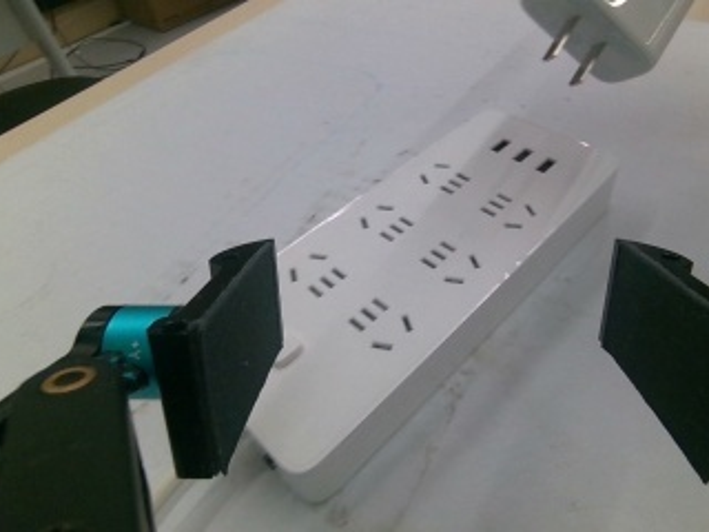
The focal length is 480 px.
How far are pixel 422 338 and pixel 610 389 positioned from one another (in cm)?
8.1

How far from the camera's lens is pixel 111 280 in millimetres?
266

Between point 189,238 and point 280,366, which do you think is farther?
point 189,238

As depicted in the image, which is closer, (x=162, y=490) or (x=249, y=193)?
(x=162, y=490)

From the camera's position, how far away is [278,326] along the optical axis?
11.7 centimetres

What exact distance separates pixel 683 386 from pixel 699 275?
6.93 inches

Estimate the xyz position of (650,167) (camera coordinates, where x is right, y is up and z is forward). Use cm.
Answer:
(17.7, 5.9, 27.1)

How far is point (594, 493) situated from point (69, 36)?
279.8cm

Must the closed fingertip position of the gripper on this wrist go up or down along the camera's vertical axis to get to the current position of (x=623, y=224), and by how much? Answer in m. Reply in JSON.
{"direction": "up", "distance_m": 0.029}

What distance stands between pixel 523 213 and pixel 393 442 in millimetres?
117

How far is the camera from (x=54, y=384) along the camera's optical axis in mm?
67

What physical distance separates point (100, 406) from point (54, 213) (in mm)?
300

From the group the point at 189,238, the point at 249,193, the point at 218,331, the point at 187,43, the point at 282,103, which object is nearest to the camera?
the point at 218,331

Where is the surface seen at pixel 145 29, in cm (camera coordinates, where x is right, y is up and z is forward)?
(-98.6, 112.1, 237.0)

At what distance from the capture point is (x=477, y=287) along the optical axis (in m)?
0.192

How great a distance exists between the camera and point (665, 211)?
246 millimetres

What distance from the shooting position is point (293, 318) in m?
0.194

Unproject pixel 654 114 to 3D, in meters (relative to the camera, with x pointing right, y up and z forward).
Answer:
(0.204, 0.103, 0.307)

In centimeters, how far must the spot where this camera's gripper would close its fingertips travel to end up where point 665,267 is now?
4.7

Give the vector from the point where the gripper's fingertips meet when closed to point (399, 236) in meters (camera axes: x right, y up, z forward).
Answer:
(0.001, 0.021, 0.105)

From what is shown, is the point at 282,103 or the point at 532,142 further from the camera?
the point at 282,103

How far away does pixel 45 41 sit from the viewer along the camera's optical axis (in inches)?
62.60

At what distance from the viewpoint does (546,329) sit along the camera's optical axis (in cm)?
20.8

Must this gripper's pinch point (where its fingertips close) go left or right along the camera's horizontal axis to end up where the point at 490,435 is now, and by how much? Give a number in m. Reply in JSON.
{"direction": "right", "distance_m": 0.032}

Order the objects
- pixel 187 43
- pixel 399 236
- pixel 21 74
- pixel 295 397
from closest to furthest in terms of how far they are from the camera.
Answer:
pixel 295 397, pixel 399 236, pixel 187 43, pixel 21 74

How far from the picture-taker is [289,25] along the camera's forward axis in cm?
47.9

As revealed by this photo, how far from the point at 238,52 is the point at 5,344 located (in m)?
0.315
